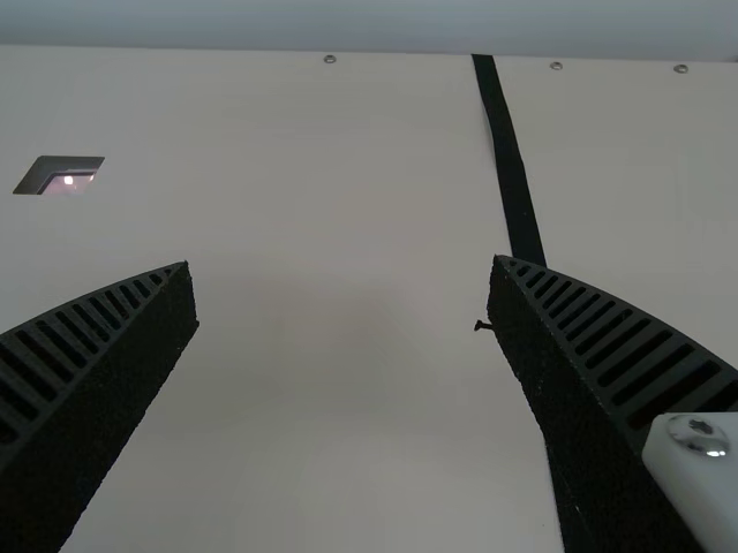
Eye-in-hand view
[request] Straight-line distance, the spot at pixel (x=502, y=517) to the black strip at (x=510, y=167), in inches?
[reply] It's about 11.3 in.
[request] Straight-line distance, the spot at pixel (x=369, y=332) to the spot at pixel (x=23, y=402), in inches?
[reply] It's about 9.4 in.
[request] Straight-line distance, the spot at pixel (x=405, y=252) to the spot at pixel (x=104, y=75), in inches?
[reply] It's about 16.2 in.
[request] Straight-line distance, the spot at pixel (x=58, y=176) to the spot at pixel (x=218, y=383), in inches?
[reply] It's about 10.5 in.
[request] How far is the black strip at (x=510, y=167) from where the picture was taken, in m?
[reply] Approximately 0.405 m.
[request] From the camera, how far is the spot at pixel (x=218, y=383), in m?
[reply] 0.281 m or so.
